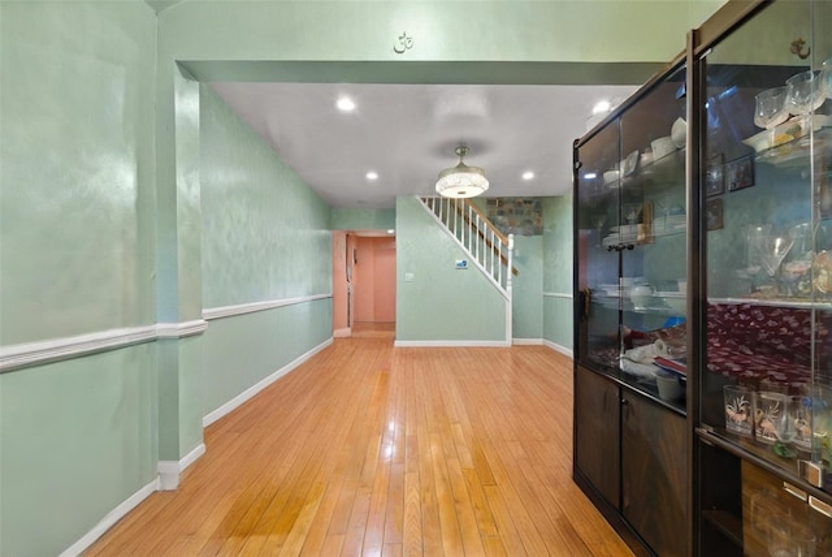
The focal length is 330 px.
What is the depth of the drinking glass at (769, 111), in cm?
108.6
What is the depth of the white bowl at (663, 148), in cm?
141.7
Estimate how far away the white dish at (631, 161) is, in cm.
156.5
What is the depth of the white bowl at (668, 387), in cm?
129.3
